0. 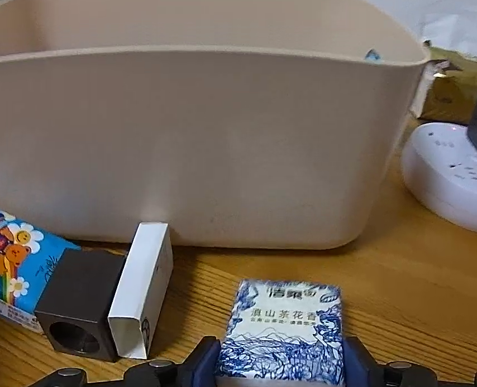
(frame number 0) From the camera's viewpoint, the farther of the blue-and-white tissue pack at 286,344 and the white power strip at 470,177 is the white power strip.
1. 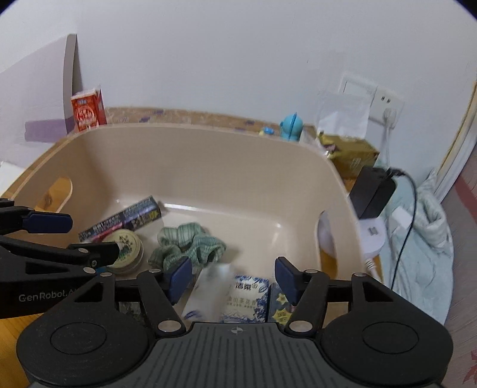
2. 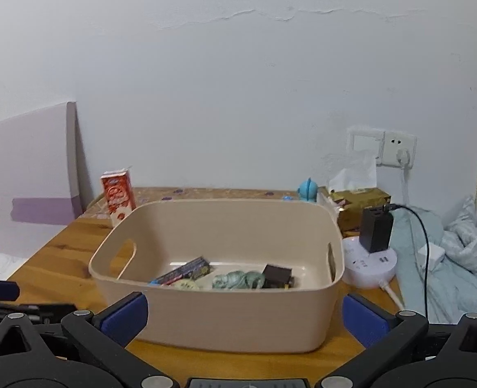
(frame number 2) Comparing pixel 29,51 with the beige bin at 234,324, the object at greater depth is pixel 29,51.
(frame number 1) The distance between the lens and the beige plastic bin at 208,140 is 232 mm.
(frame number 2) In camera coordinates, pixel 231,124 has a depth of 763 mm.
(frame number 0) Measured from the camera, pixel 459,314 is 202 mm away.
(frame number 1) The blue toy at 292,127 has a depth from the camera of 420 mm.
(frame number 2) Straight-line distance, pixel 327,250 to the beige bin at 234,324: 178 mm.
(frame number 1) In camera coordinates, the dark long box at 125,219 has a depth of 248 mm.
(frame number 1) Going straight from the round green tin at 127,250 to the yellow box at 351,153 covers 377 mm.
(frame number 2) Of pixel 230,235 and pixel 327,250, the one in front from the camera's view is pixel 327,250.
